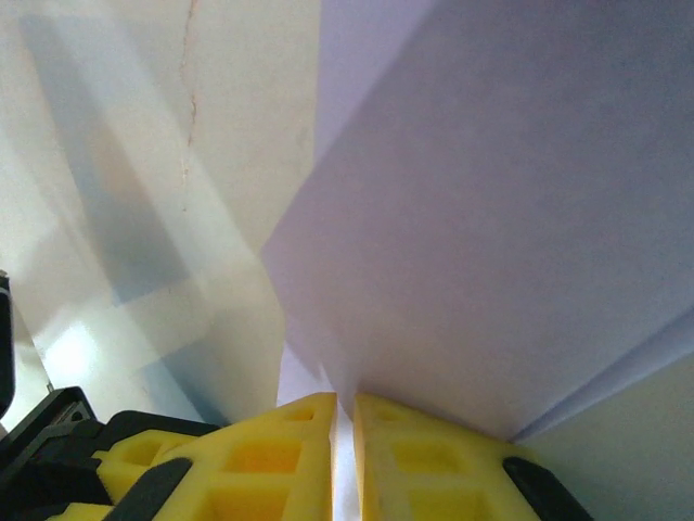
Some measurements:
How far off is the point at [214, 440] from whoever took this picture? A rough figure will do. 70 mm
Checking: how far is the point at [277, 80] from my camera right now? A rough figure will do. 77 mm
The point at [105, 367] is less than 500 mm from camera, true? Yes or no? Yes
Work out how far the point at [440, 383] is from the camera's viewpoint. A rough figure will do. 75 mm
